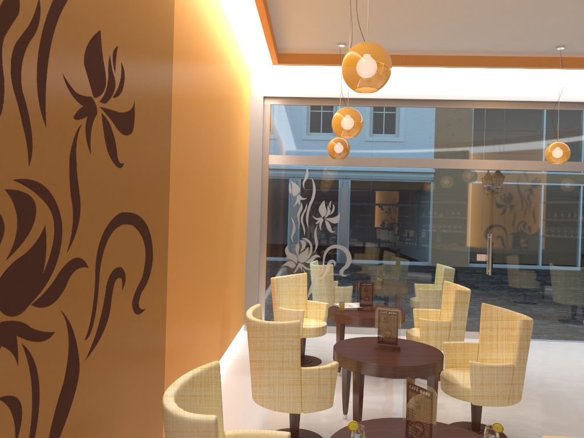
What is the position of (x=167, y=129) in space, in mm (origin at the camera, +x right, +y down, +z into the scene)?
(-845, -612, 3445)

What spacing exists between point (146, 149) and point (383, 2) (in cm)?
347

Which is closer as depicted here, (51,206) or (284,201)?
(51,206)

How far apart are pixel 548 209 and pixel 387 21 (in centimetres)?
378

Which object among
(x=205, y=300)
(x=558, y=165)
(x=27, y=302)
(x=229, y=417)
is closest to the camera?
(x=27, y=302)

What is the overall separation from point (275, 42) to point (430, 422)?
5413 mm

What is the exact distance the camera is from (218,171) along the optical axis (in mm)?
5241

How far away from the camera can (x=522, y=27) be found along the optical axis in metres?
5.86

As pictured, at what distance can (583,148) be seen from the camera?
7.39m

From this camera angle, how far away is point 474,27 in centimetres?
592

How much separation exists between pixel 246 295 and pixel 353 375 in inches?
155

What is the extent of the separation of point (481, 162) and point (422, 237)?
140 centimetres

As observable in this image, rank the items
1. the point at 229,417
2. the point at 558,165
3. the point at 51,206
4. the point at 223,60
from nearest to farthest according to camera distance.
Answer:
the point at 51,206
the point at 229,417
the point at 223,60
the point at 558,165

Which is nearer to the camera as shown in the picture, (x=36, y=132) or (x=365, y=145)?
(x=36, y=132)

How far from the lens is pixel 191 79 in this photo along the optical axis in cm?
405

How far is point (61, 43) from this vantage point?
2.00 meters

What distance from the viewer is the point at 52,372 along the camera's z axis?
2.00 m

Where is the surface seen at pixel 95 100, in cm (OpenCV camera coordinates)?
(-90, -54, 231)

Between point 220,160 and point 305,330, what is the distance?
7.03 feet

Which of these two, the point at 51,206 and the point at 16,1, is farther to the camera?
the point at 51,206

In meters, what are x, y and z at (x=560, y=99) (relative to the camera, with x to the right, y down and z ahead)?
(3.89, -1.73, 7.31)

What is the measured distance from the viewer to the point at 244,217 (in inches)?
289

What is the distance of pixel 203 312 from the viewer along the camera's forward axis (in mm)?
4748
